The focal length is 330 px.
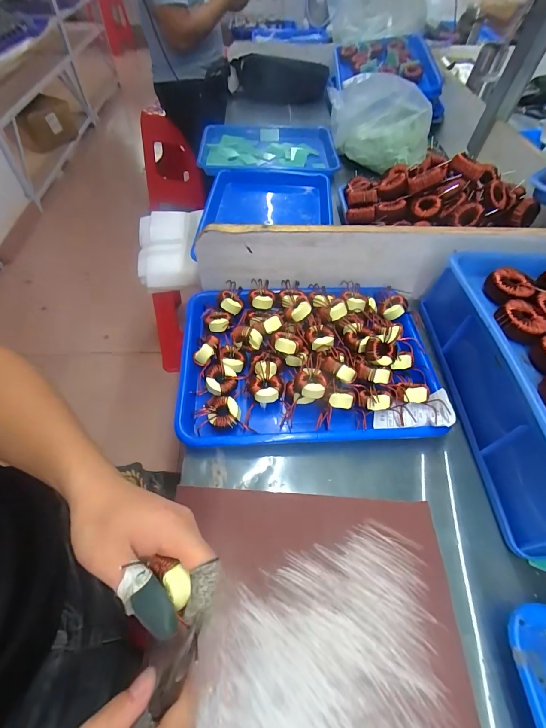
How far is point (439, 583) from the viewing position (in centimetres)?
33.9

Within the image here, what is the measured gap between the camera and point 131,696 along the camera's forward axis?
0.701ft

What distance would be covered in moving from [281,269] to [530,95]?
104.1 cm

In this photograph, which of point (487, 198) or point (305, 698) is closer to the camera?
point (305, 698)

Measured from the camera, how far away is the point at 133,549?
238 millimetres

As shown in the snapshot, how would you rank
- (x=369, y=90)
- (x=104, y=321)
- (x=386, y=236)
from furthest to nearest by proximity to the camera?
1. (x=104, y=321)
2. (x=369, y=90)
3. (x=386, y=236)

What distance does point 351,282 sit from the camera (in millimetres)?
516

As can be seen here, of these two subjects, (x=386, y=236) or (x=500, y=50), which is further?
(x=500, y=50)

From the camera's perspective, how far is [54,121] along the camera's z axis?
193.1cm

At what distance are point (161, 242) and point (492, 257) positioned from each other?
851mm

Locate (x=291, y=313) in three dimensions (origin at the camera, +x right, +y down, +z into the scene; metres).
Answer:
(0.025, -0.071, 0.459)

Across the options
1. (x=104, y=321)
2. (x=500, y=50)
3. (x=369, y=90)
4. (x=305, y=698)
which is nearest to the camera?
(x=305, y=698)

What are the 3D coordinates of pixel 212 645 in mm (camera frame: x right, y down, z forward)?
(-55, 250, 304)

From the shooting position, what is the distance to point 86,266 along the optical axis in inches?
62.12

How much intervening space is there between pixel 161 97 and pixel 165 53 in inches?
7.89

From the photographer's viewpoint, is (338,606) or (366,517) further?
(366,517)

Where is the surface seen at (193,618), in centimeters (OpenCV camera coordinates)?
(-5.4, 17.0, 22.8)

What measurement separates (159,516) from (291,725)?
0.21 metres

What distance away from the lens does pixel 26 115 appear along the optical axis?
1914 mm

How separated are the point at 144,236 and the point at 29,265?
2.858 ft

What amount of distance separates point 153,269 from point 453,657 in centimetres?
97.2

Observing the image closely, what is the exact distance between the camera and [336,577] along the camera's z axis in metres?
0.34

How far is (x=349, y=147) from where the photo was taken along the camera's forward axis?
76.0 cm
